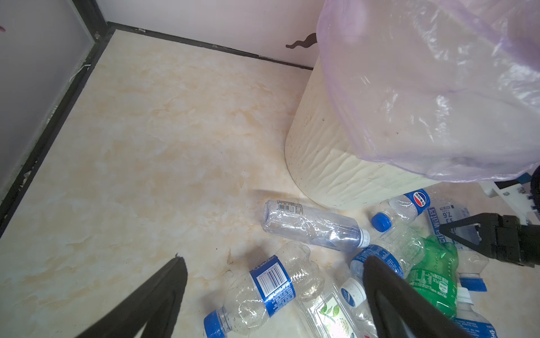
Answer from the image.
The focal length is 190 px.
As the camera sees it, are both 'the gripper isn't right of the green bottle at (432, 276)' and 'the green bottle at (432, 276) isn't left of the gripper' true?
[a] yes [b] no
[a] yes

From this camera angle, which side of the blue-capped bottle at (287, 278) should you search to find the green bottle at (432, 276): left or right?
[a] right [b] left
[a] right

